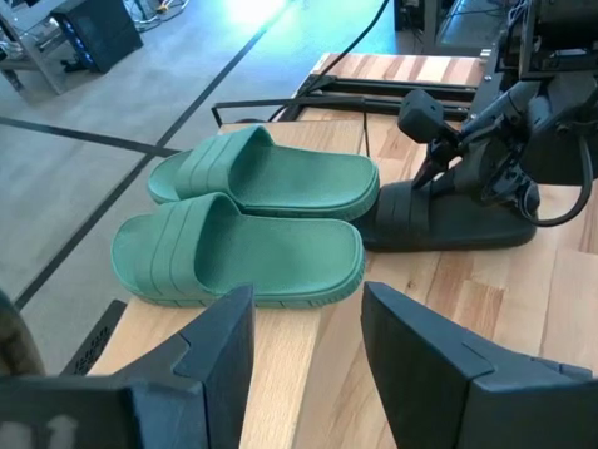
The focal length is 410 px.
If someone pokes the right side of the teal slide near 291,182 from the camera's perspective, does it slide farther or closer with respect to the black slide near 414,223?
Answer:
Farther
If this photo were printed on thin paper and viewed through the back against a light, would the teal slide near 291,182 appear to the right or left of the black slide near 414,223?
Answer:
Right
